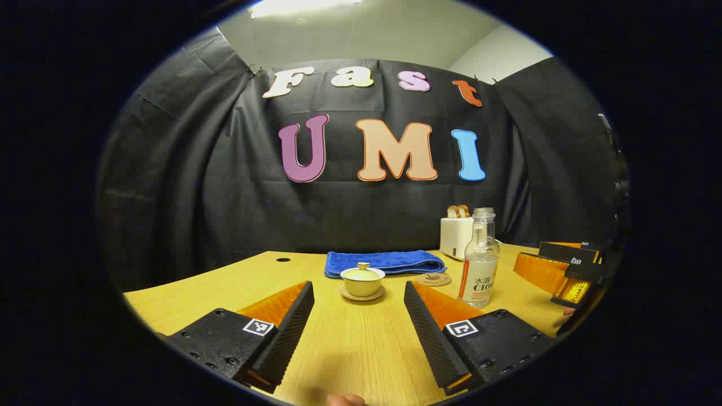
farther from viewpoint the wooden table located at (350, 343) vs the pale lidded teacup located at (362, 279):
The pale lidded teacup
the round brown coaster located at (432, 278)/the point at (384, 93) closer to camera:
The round brown coaster located at (432, 278)
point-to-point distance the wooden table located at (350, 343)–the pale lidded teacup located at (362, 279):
132 millimeters
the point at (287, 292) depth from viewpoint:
119 millimeters
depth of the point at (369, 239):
711 millimeters
